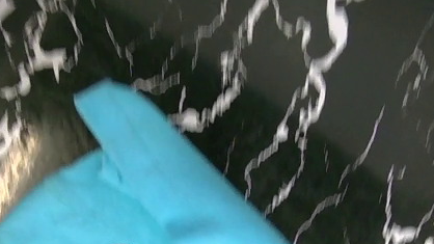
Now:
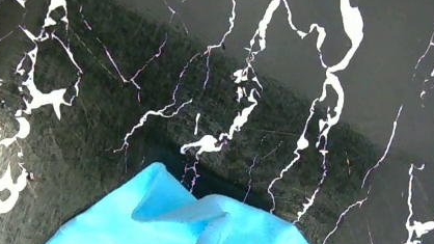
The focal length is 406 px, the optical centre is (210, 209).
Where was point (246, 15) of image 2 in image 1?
[236, 10]
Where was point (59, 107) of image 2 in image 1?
[59, 72]
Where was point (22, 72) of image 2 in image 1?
[29, 29]
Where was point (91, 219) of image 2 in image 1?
[74, 176]
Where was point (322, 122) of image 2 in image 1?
[303, 111]
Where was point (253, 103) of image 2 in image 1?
[237, 91]
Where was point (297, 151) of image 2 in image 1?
[276, 139]
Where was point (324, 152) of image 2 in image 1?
[302, 147]
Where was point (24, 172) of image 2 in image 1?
[19, 125]
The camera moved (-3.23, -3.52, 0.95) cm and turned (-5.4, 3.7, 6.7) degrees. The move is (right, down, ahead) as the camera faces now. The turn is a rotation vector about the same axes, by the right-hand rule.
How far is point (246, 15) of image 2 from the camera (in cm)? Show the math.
Match in image 1: (236, 10)
Lens distortion: small
Corrected for the turn = (236, 10) rotated by (5.4, -3.7, -6.7) degrees = (184, -40)
Disparity in x = 184 - 246 = -62 px
Pixels from centre = 184 - 210 = -26 px
Depth = (focal length * move right - pixels from centre * move ahead) / disparity = (406 * (-3.23) - (-26) * 0.95) / (-62) = (-1311.38 - (-24.7)) / (-62) = -1286.68 / (-62) = 20.8 cm
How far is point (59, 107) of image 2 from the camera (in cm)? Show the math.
Match in image 1: (59, 72)
Lens distortion: small
Corrected for the turn = (59, 72) rotated by (5.4, -3.7, -6.7) degrees = (4, 45)
Disparity in y = 45 - 107 = -62 px
Pixels from centre = 45 - 209 = -164 px
Depth = (focal length * move down - pixels from centre * move ahead) / disparity = (406 * (-3.52) - (-164) * 0.95) / (-62) = (-1429.12 - (-155.8)) / (-62) = -1273.32 / (-62) = 20.5 cm
